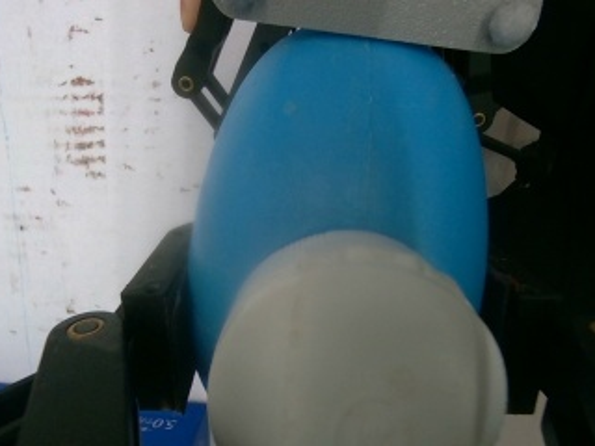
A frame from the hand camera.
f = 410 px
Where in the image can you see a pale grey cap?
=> (356,344)
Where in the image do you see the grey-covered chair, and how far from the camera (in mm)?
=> I can't answer that: there isn't a grey-covered chair in the photo.
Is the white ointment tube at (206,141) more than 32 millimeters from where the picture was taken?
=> I can't tell, because I don't see any white ointment tube.
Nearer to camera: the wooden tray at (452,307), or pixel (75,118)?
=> I don't see the wooden tray anywhere in the frame.
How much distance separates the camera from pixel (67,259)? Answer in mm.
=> 325 millimeters or so.
